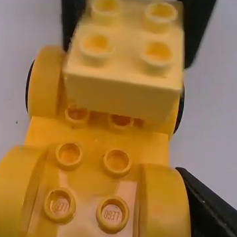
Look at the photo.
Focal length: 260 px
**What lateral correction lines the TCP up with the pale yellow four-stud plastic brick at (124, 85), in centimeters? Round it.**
right by 1 cm

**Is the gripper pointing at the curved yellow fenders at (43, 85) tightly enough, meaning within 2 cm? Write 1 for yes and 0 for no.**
0

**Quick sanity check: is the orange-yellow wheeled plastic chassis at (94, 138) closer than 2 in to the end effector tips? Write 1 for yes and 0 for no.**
1

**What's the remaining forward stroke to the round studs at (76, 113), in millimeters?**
~13 mm

